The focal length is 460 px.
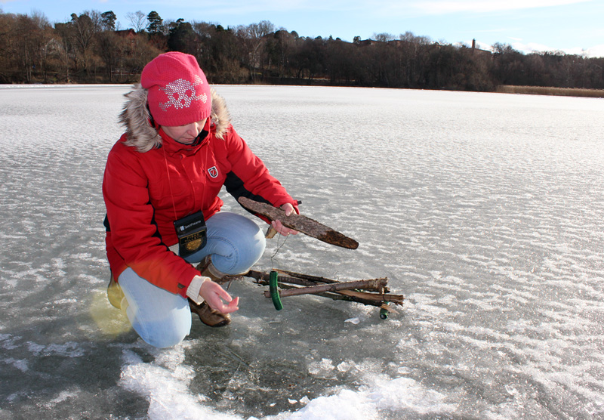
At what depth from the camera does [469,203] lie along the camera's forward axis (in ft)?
14.5

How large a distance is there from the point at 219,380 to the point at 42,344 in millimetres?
847

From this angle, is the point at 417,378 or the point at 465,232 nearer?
the point at 417,378

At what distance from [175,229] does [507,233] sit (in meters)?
2.59

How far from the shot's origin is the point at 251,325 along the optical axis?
7.23 ft

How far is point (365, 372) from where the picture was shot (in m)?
1.84

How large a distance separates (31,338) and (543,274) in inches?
111

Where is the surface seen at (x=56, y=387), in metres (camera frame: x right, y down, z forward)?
(-0.93, 0.68, 1.73)

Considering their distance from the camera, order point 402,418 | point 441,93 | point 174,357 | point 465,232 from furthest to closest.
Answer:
point 441,93 > point 465,232 > point 174,357 > point 402,418

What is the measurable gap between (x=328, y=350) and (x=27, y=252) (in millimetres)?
2186

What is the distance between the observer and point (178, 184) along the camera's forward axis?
83.7 inches

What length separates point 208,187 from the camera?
2297 millimetres

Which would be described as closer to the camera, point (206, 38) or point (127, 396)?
point (127, 396)

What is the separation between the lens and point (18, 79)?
155 ft

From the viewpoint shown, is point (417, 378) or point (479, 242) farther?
point (479, 242)

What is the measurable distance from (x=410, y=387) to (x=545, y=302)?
115 cm

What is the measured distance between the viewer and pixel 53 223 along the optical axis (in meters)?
3.55

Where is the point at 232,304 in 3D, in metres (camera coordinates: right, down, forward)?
(-0.26, 0.36, 1.71)

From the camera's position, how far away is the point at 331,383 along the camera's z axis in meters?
1.77

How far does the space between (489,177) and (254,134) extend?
204 inches

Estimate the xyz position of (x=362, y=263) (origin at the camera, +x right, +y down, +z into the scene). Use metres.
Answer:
(0.39, 0.34, 2.95)

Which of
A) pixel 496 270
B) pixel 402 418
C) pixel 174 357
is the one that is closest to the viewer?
pixel 402 418

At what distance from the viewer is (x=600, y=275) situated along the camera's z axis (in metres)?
2.80
